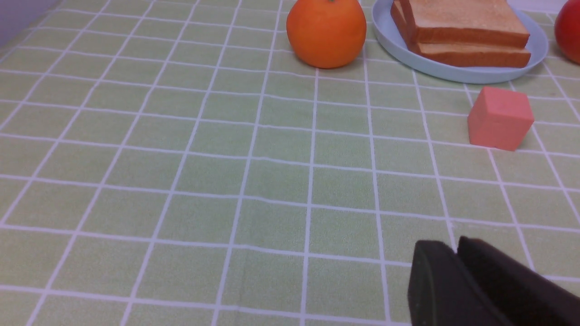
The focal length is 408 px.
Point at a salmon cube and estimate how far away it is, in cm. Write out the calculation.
Position in the image: (500, 118)
Endpoints: (496, 148), (506, 89)
Apparent span = √((506 - 496)² + (148 - 89)²) = 60 px
Real span ≈ 4.8 cm
Depth = focal length × real span / apparent span = 408 × 4.8 / 60 = 32.6 cm
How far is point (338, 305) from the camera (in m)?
0.234
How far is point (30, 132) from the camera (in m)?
0.313
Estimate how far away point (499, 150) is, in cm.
33.7
